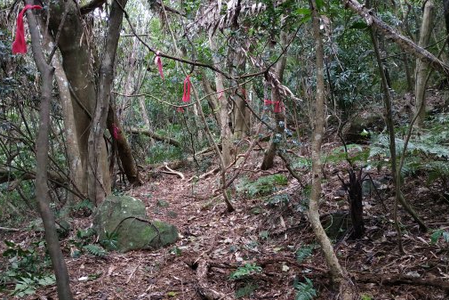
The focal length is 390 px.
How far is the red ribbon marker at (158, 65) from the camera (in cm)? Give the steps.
Opposite edges: (157, 50), (161, 79)
Physical span parallel to the image plane: about 34.5 cm
Span in the image = sqrt((161 - 157)^2 + (79 - 50)^2) = 29 px
Depth = focal length * physical span / span in the image = 390 * 34.5 / 29 = 464.0 cm
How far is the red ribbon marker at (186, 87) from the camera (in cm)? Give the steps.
Opposite edges: (188, 75), (185, 103)
Physical span parallel to the image plane: about 36.9 cm
Span in the image = sqrt((188 - 185)^2 + (103 - 75)^2) = 28 px
Depth = focal length * physical span / span in the image = 390 * 36.9 / 28 = 514.0 cm
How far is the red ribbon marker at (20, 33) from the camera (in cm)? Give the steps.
Opposite edges: (32, 4), (14, 54)
Physical span parallel to the image plane: about 35.0 cm
Span in the image = sqrt((32 - 14)^2 + (54 - 4)^2) = 53 px
Depth = focal length * physical span / span in the image = 390 * 35.0 / 53 = 257.5 cm
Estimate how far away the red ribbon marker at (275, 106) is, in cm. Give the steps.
Opposite edges: (264, 103), (283, 106)
Physical span parallel to the image plane: about 25.9 cm
Span in the image = sqrt((283 - 264)^2 + (106 - 103)^2) = 19 px
Depth = focal length * physical span / span in the image = 390 * 25.9 / 19 = 531.6 cm
